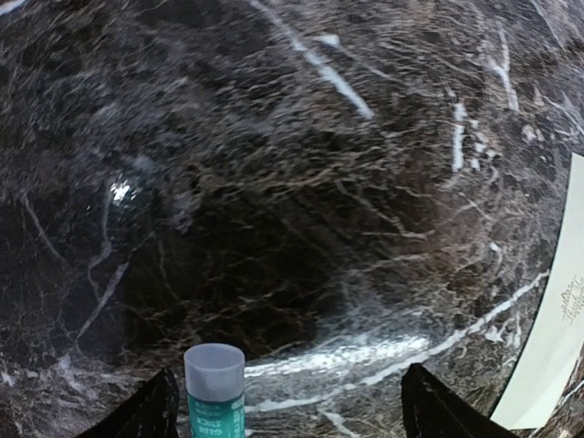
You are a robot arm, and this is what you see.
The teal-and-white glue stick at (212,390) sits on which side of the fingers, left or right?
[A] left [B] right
A
